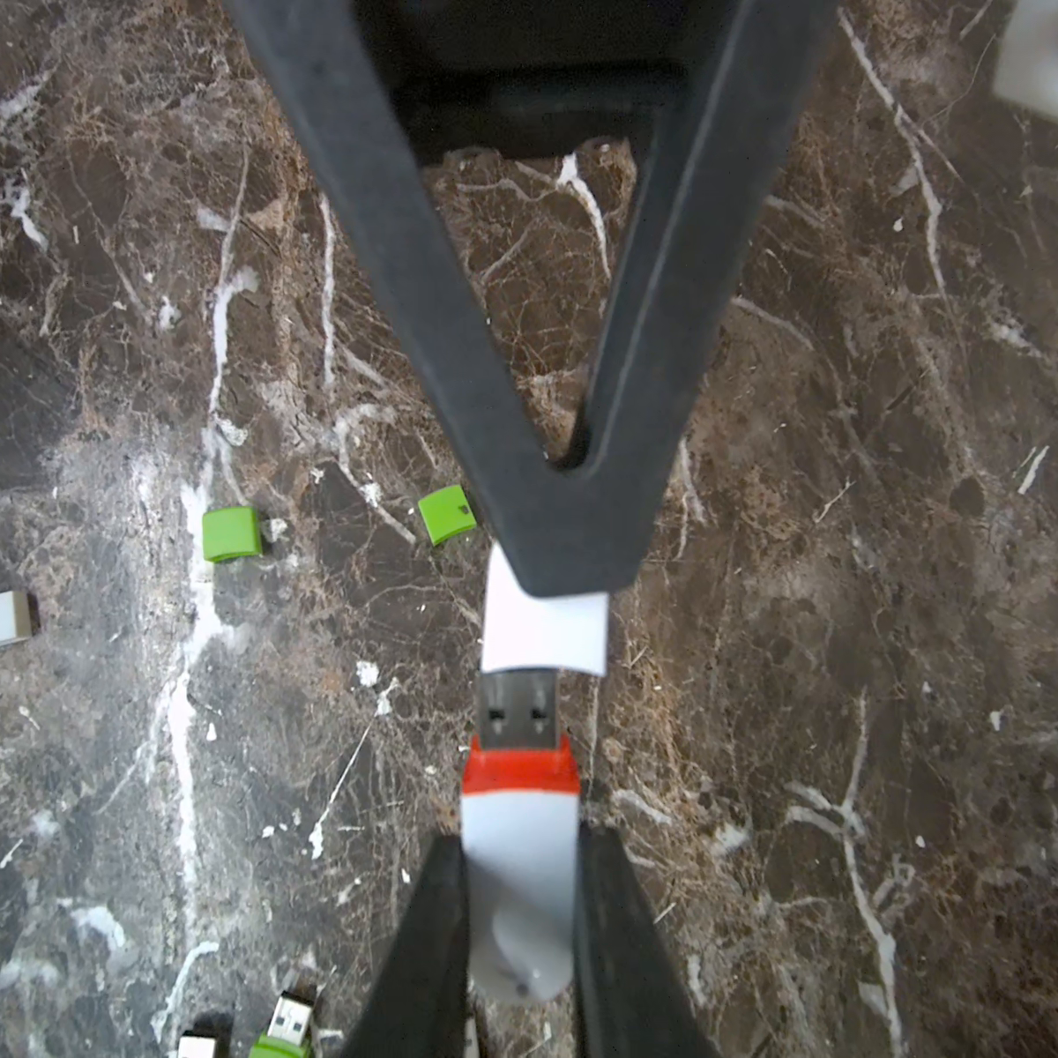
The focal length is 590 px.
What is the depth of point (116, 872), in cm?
20.5
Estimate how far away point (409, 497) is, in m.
0.234
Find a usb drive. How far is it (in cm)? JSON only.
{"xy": [518, 789], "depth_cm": 8.7}
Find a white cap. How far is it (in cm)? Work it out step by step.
Position in the image: (543, 633)
Edge pixels: (484, 607), (608, 616)
Size in pixels = sqrt((608 - 484)^2 + (616 - 607)^2) = 124 px
Actual size ≈ 1.7 cm
Depth = focal length * actual size / size in pixels = 590 * 1.7 / 124 = 8.1 cm
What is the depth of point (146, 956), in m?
0.201
